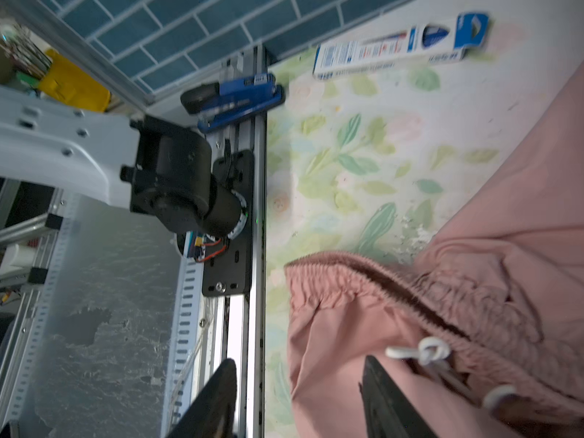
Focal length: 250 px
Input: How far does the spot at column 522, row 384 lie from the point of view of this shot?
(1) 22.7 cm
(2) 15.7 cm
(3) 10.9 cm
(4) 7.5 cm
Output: (2)
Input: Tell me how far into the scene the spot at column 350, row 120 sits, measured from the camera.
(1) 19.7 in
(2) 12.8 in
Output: (2)
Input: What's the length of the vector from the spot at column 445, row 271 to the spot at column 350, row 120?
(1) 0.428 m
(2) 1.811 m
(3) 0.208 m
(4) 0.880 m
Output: (3)
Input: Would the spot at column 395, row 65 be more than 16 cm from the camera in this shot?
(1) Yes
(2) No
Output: (1)
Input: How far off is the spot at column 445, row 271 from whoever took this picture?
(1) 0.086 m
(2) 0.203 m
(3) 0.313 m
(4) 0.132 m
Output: (2)
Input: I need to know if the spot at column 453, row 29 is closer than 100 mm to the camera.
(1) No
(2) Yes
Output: (1)
